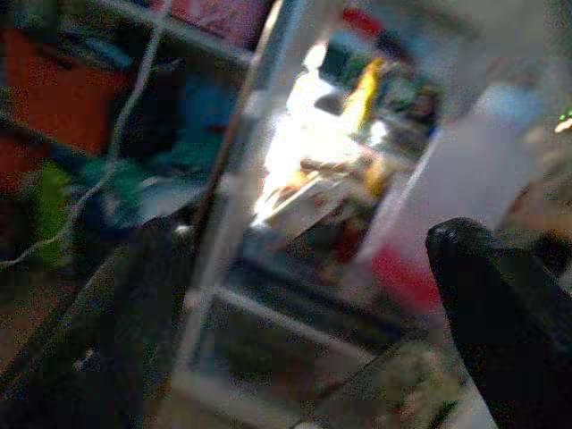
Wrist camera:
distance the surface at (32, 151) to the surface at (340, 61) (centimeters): 77
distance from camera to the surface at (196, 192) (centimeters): 84
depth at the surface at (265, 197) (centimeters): 79
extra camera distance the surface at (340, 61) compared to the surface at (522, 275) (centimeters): 57
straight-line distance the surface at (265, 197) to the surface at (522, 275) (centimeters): 73
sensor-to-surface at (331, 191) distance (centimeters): 73
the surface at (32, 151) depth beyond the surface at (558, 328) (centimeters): 83
